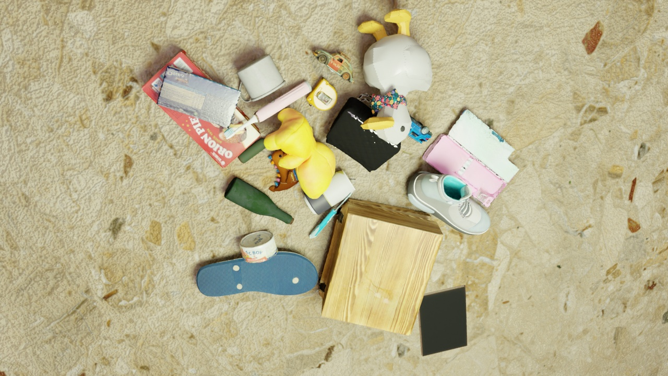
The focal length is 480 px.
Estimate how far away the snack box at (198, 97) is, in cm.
96.7
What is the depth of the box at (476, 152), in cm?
119.4
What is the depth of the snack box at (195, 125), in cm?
102.1
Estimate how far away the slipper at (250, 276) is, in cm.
118.5
